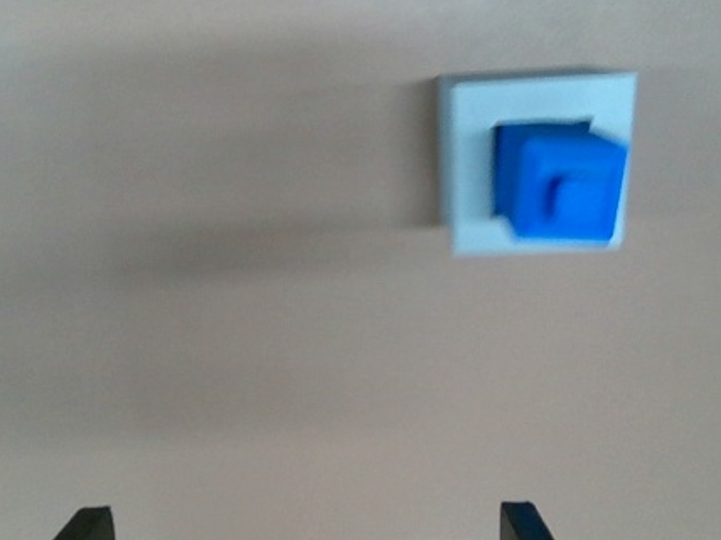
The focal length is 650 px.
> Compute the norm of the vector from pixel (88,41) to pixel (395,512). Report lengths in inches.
~15.9 inches
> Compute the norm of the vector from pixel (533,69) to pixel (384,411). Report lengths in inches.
~10.1 inches
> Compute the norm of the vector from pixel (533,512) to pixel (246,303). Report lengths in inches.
~13.8 inches
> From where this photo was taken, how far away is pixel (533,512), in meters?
~0.127 meters
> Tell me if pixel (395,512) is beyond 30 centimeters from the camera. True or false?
true
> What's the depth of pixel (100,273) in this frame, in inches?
~17.8 inches
